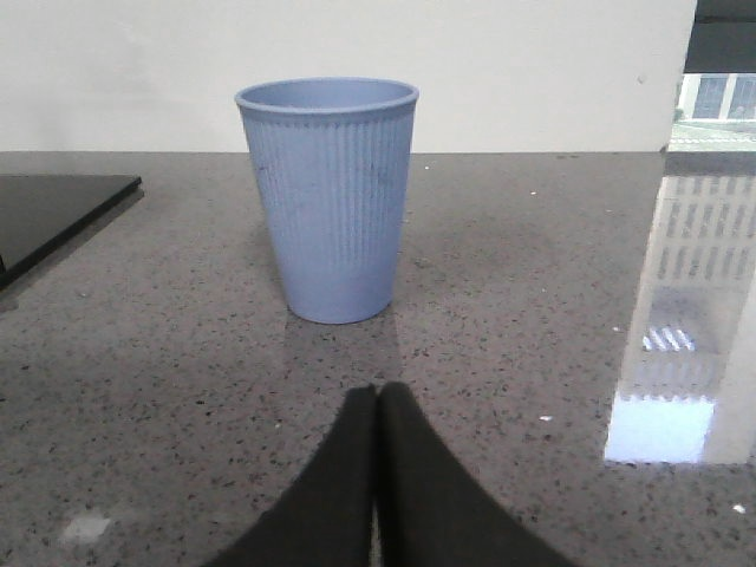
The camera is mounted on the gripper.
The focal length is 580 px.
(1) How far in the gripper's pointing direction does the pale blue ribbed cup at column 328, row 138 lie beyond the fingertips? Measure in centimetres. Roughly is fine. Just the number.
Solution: 14
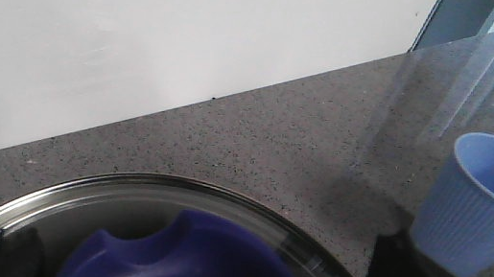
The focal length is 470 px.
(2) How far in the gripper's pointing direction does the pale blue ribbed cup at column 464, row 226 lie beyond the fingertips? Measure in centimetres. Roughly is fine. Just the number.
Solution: 19
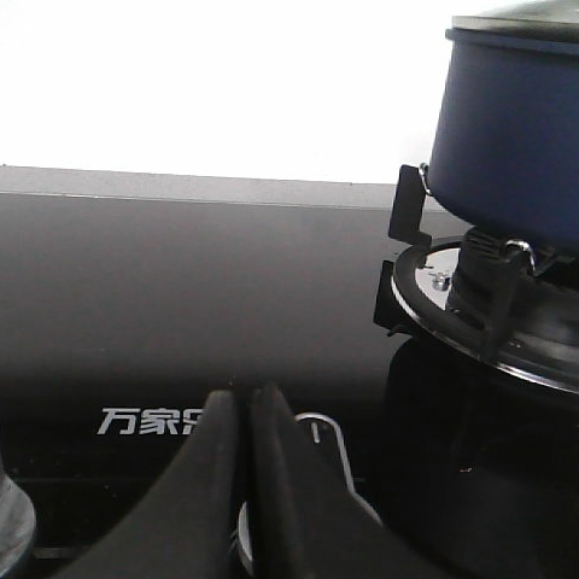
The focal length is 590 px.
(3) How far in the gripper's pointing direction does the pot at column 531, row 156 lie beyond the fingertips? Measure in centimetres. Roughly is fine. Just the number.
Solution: 15
